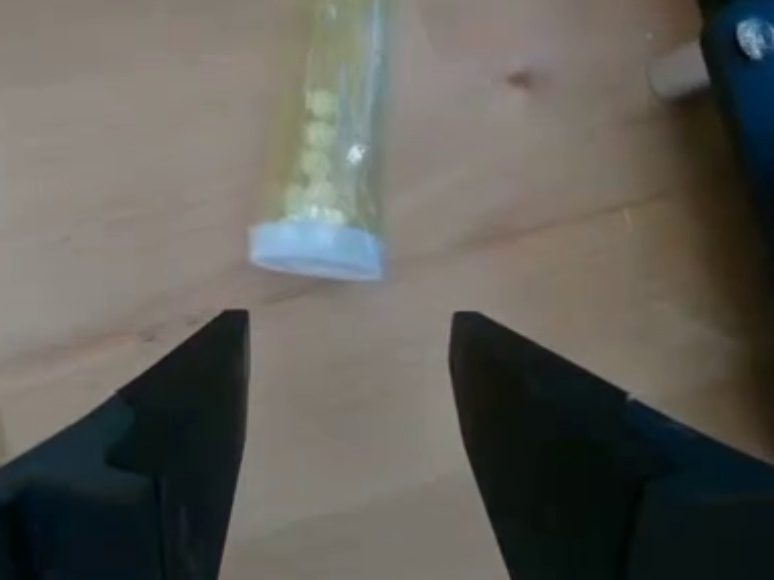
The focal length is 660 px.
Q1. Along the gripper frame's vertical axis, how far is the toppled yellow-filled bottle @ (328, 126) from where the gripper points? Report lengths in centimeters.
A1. 2 up

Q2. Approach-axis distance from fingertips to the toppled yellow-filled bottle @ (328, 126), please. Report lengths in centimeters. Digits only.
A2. 5

